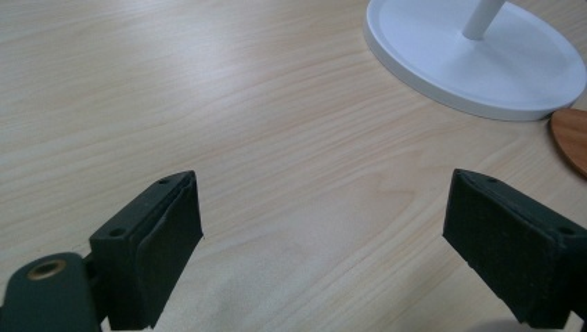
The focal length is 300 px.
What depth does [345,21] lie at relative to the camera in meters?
0.29

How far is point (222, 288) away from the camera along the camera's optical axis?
0.14 meters

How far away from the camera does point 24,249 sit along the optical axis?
145 millimetres

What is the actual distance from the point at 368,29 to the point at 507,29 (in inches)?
5.82

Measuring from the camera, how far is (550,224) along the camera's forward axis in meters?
0.07

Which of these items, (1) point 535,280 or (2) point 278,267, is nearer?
(1) point 535,280

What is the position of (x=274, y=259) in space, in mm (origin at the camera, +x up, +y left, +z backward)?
(-48, 9, -155)

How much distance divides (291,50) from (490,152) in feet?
0.58

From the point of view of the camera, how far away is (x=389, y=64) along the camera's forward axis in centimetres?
25.3

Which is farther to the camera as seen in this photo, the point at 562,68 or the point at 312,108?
the point at 562,68

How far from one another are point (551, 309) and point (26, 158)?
9.43 inches

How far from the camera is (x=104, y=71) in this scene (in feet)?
0.72

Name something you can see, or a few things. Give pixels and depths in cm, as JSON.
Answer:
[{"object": "wooden spatula", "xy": [571, 139], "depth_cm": 22.0}]

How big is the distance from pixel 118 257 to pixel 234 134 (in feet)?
0.47

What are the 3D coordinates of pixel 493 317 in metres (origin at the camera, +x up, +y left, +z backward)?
(-0.076, -0.101, -0.149)

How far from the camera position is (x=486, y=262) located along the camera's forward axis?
0.08 metres

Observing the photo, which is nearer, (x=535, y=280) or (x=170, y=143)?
(x=535, y=280)

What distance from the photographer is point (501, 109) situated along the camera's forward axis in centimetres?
22.8
